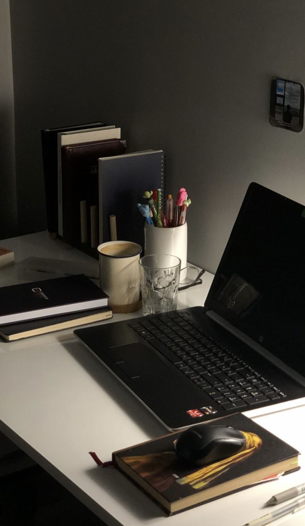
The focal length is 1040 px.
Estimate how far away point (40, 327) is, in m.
1.661
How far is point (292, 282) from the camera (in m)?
1.561
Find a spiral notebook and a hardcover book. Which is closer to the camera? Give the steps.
Spiral notebook: at (128, 191), depth ≈ 192.7 cm
Hardcover book: at (210, 476), depth ≈ 130.8 cm
Comparison: 130.8 < 192.7
Answer: hardcover book
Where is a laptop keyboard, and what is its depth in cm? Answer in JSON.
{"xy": [206, 361], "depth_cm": 156.5}
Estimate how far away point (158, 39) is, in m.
1.935
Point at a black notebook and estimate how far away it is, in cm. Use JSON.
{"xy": [83, 191], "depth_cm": 199.6}
